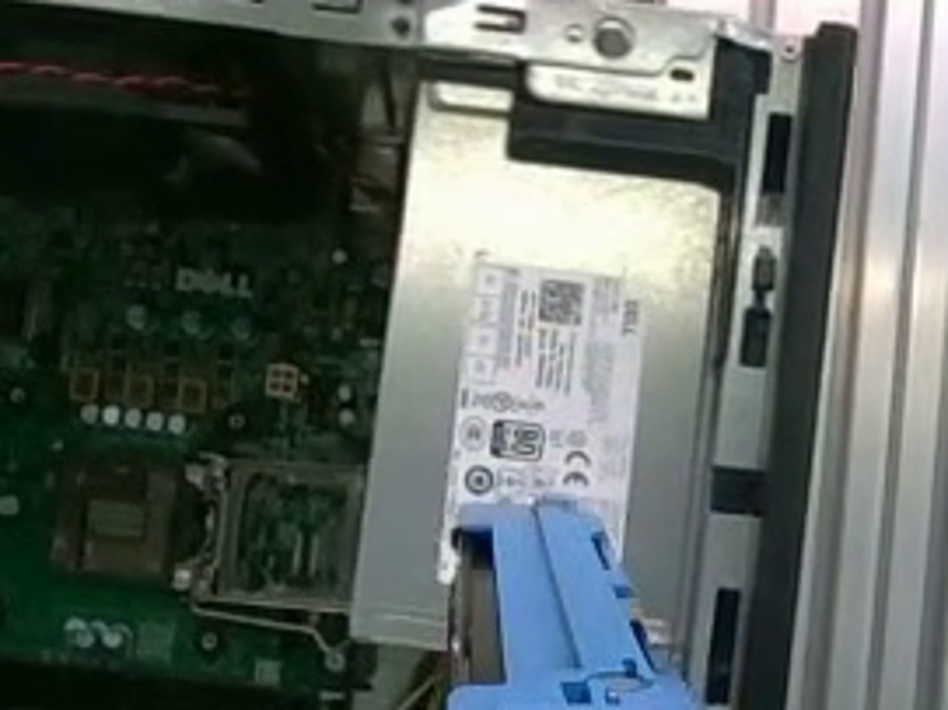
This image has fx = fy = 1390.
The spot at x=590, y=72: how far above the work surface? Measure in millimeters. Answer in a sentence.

Its height is 173 millimeters.

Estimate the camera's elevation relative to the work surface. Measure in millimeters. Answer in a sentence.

The camera is at 489 millimeters.

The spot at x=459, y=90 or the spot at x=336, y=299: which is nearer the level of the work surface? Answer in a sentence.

The spot at x=336, y=299 is lower.

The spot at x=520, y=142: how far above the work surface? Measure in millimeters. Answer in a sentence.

It's 162 millimeters up.

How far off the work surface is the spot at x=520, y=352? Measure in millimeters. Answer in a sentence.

It's 160 millimeters up.

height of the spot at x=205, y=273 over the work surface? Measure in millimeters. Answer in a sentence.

It's 20 millimeters up.

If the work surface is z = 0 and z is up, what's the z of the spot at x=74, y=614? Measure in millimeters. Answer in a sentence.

It's 20 millimeters up.

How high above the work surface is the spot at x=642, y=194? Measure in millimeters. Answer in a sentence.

Its height is 160 millimeters.

